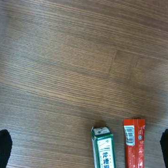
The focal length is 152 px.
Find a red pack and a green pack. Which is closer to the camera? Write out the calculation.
Red pack: at (133, 144), depth ≈ 24.7 cm
Green pack: at (101, 149), depth ≈ 22.4 cm
Depths: 22.4 < 24.7
Closer to the camera: green pack
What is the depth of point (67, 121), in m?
0.242
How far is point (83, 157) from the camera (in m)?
0.252
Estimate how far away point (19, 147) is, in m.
0.238
